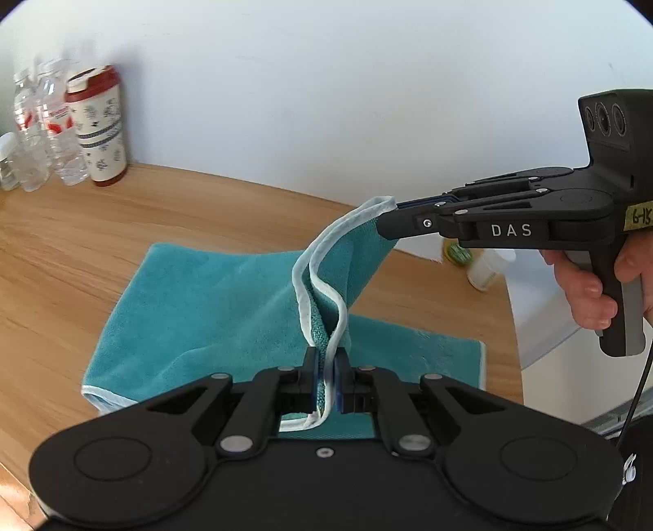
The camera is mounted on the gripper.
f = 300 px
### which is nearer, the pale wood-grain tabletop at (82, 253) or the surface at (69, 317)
the surface at (69, 317)

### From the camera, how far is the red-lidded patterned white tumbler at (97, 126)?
11.2 inches

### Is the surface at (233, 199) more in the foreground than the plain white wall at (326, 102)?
no

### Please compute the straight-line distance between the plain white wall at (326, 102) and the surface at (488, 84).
7.2 inches

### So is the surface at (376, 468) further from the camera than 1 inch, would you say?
yes

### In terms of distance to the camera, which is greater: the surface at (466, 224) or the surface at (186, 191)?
the surface at (186, 191)

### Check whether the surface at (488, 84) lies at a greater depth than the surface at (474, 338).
no

